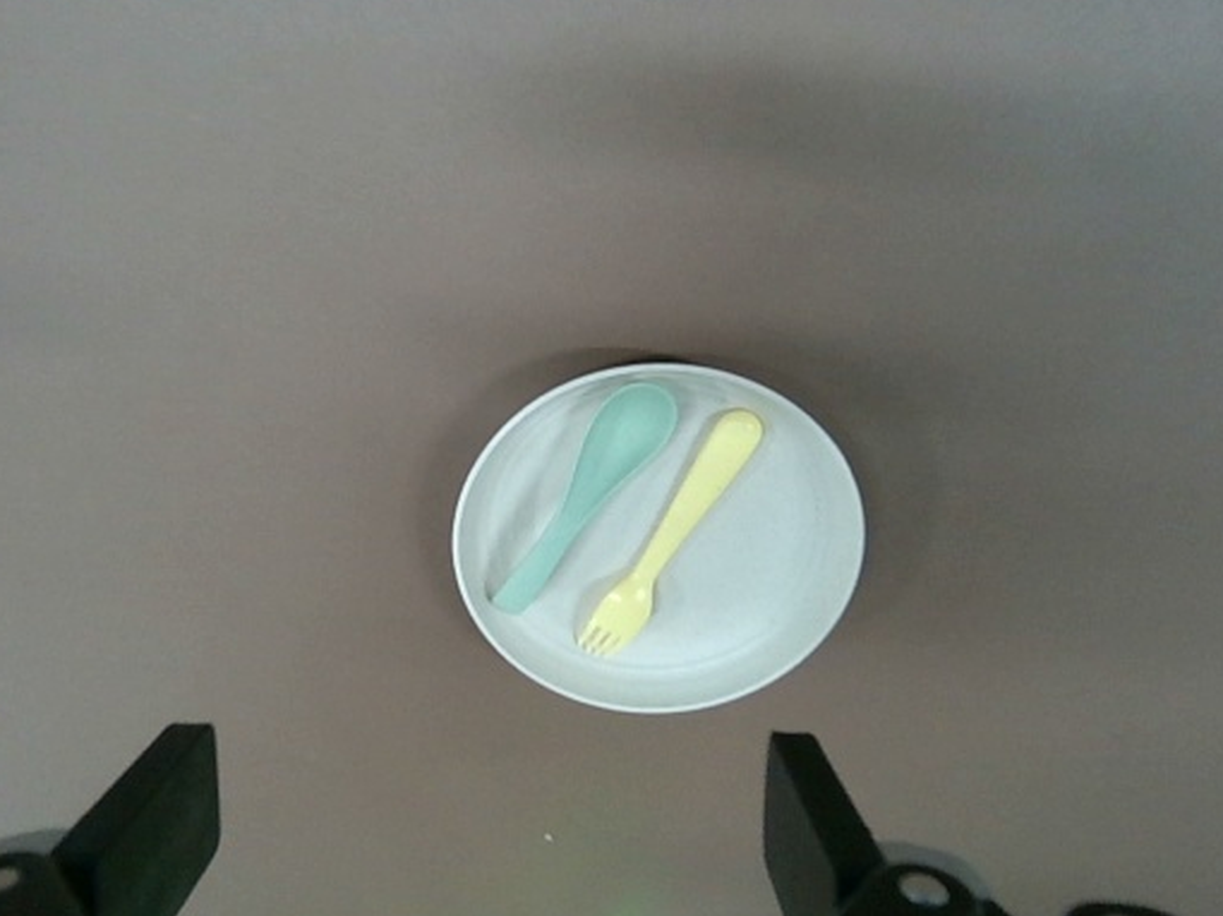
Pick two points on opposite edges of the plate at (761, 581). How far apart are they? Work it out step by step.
Actual span ≈ 19.9 cm
Opposite edges: (454, 538), (862, 538)
Span in pixels = 862 - 454 = 408 px
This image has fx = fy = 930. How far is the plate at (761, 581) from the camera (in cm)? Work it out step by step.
Distance = focal length × actual span / span in pixels = 930 × 19.9 / 408 = 45.4 cm
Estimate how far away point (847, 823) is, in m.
0.12
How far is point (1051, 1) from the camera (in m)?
0.37
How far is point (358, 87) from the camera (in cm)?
39.0
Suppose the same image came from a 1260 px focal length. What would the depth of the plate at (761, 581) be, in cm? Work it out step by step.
Distance = focal length × actual span / span in pixels = 1260 × 19.9 / 408 = 61.5 cm
